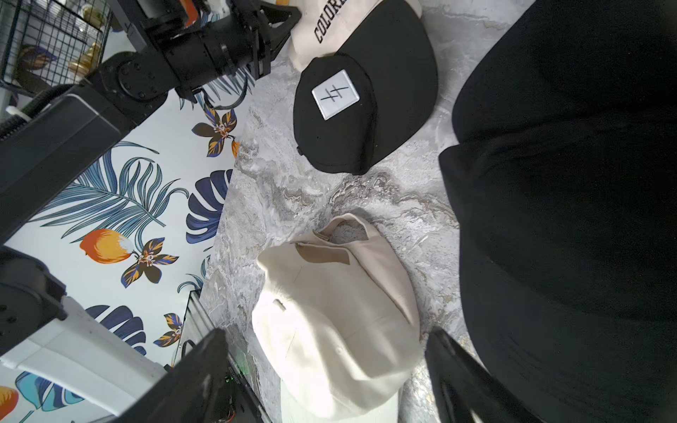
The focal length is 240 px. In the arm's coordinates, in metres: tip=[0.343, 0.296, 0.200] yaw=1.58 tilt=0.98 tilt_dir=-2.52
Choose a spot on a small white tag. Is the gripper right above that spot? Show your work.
Small white tag: at (335, 94)
Where the gripper would land: (454, 306)
Gap right in the picture ~ -0.093 m
Gap up in the picture ~ 0.237 m
Picture right, in the arm's axes = (cos(yaw), sin(yaw)) = (cos(1.58), sin(1.58)) = (-0.009, 1.000)
Picture up, in the arm's axes = (-sin(yaw), cos(yaw)) = (-1.000, -0.009)
Move = gap right * picture right + gap up * picture up = -0.093 * (-0.009, 1.000) + 0.237 * (-1.000, -0.009) = (-0.236, -0.095) m
New position = tip + move = (0.343, 0.296) + (-0.236, -0.095) = (0.107, 0.201) m
Length of the move = sqrt((-0.236)**2 + (-0.095)**2) = 0.254 m
Lined up (within 0.02 m)? 0.254 >= 0.02, so no
